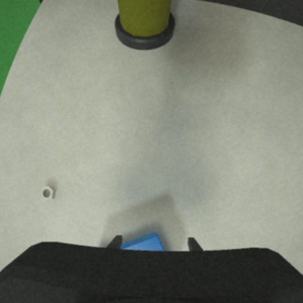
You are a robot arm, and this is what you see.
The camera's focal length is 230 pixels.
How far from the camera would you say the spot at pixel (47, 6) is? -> 0.328 metres.
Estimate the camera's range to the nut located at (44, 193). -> 0.249 metres.
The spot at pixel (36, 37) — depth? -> 0.310 metres.
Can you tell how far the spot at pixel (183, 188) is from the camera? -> 0.257 metres.
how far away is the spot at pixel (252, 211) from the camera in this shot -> 0.251 metres.
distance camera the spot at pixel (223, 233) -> 0.245 metres.
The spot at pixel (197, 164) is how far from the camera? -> 0.264 metres.
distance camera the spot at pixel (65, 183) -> 0.256 metres.
